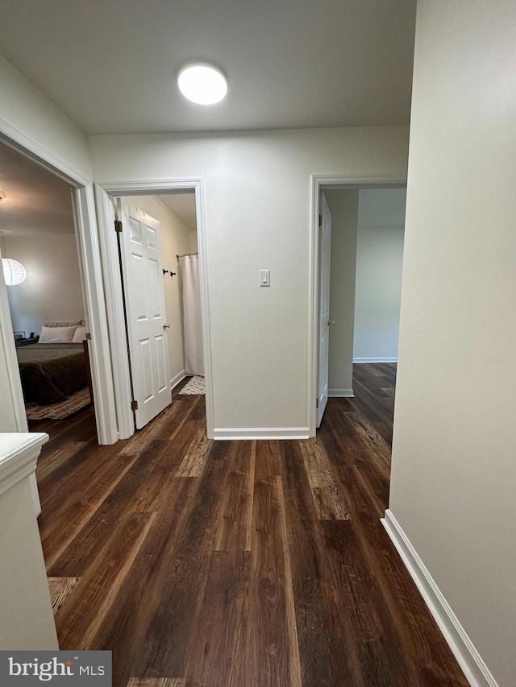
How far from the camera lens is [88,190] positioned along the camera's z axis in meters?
1.95

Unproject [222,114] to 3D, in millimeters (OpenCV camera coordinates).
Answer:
(-231, -1509, 1766)

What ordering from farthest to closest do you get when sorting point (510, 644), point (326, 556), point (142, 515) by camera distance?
point (142, 515) > point (326, 556) > point (510, 644)

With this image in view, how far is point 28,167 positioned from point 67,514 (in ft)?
9.39

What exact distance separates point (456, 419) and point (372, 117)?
2046 millimetres

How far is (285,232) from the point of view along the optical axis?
204 centimetres

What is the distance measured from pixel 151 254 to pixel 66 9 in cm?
163

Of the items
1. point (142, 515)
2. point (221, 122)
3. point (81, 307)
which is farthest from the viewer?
point (81, 307)

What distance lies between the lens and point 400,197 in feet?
11.3

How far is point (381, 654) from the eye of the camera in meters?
0.87

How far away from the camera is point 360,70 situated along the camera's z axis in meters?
1.47

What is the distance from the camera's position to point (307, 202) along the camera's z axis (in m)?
2.00

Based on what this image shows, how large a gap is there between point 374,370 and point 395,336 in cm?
95

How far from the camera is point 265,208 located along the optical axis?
2018 mm

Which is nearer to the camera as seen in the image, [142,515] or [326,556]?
[326,556]

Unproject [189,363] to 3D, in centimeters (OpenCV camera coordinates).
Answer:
(-108, 31, 419)

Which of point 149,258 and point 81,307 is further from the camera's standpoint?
point 81,307

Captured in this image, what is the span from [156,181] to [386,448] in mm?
2692

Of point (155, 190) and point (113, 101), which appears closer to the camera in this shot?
point (113, 101)

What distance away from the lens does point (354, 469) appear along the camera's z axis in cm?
184

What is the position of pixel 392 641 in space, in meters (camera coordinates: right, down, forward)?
(0.45, 1.00, 0.90)

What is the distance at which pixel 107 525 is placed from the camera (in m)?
1.40

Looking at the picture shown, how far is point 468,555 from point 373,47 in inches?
87.0
